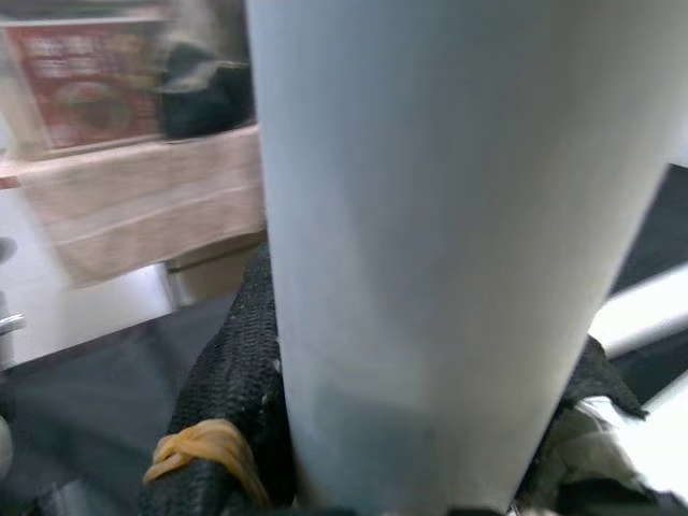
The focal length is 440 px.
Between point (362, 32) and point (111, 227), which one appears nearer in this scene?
point (362, 32)

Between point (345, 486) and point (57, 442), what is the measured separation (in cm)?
24.9

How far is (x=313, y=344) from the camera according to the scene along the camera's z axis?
61mm

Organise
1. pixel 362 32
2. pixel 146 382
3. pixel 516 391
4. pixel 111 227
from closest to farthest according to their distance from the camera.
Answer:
pixel 362 32
pixel 516 391
pixel 146 382
pixel 111 227

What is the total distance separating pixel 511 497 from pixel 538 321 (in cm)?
3.3

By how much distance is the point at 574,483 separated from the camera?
0.215 ft

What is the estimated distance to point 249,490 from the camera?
0.065m

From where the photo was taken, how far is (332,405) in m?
0.064

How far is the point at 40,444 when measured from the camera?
0.240 metres

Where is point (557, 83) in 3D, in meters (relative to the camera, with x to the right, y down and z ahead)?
(0.019, -0.015, 0.038)

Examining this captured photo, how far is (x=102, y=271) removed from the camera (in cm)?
77.4

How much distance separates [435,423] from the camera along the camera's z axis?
0.061 m

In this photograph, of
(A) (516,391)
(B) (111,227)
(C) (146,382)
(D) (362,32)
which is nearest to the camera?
(D) (362,32)

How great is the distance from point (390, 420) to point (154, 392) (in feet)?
0.826

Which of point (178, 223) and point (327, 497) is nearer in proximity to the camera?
point (327, 497)

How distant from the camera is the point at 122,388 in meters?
0.273

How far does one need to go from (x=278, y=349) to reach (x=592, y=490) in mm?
51

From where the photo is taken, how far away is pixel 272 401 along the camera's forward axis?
6.3cm

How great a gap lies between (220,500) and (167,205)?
2.616 feet

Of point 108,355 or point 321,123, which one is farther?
point 108,355

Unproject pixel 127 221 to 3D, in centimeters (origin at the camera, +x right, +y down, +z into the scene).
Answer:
(-38.2, -5.2, 76.2)

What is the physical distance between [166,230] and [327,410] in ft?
2.667

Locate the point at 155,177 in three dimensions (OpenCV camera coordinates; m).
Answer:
(-0.330, -0.129, 0.758)
